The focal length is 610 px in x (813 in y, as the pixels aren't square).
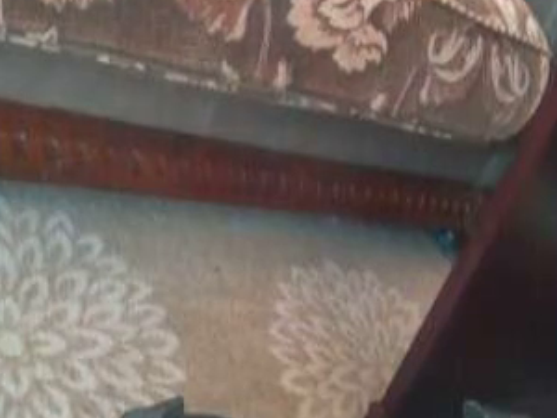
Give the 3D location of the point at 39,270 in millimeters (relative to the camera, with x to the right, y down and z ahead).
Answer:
(-326, 63, 838)

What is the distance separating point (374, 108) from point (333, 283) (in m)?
0.30

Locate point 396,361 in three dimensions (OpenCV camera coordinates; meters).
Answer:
(0.212, 0.204, 1.076)

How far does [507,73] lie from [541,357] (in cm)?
39.1

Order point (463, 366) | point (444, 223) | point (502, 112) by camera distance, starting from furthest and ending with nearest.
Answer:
1. point (444, 223)
2. point (502, 112)
3. point (463, 366)

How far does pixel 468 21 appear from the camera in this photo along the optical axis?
995mm

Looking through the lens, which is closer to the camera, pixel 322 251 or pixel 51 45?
pixel 51 45

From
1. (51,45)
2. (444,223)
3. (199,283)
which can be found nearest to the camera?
(51,45)

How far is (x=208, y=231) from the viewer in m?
1.07

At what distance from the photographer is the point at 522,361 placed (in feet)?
2.99

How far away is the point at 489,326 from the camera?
2.687ft

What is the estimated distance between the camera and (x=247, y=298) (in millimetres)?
1006

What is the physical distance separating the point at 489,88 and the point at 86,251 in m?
0.71

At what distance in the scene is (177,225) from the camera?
3.390 feet

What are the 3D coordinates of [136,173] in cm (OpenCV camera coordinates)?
(-20.7, -3.9, 89.3)

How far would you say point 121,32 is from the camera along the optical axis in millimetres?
707

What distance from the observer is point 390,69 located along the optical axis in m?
0.93

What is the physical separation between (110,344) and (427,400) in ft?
1.45

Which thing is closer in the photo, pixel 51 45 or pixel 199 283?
pixel 51 45

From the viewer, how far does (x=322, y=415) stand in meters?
0.91

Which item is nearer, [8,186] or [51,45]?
[51,45]

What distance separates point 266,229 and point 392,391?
39.0 centimetres

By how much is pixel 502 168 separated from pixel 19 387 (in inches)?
39.01
